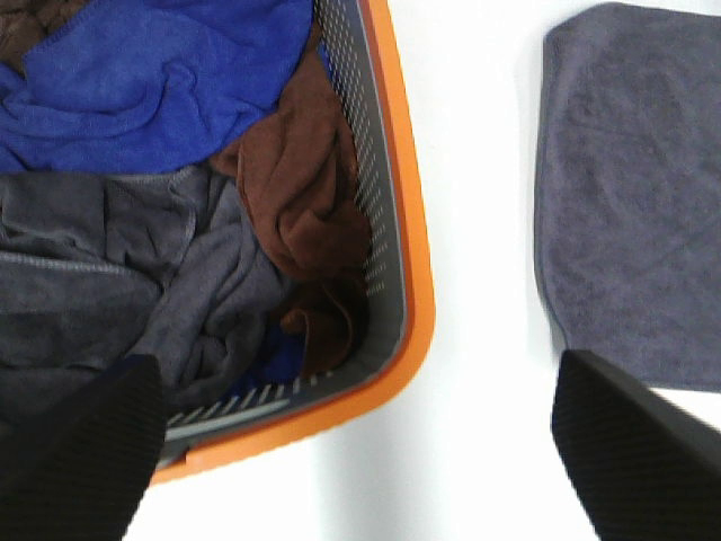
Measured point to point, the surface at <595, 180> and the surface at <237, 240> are 0.306 meters apart.
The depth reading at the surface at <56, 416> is 0.090 meters.
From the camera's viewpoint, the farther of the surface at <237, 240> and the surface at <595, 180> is the surface at <595, 180>.
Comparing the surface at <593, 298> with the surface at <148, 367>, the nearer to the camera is the surface at <148, 367>.
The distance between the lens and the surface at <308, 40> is 0.400 meters.
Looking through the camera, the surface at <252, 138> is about 0.380 meters away.
